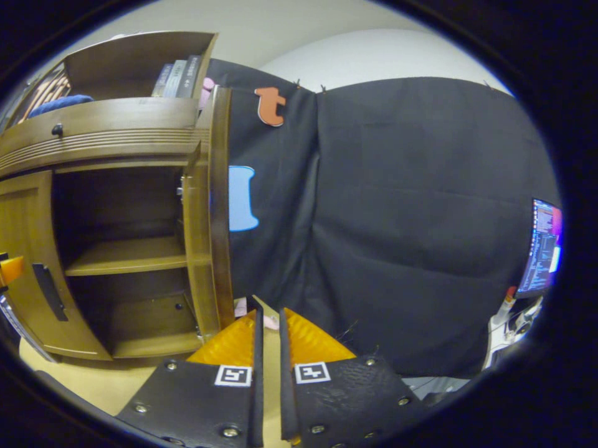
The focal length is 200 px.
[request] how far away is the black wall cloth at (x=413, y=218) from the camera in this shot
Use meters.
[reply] ~0.721 m
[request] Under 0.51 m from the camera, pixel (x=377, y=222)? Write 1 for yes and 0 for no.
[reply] 0
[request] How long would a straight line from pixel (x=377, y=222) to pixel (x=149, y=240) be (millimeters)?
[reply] ~860 mm
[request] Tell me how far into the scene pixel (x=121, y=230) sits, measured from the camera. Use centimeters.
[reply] ~41.2 cm
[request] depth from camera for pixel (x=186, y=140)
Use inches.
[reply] ~11.2 in
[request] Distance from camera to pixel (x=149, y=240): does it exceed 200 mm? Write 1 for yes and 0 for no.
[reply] 1
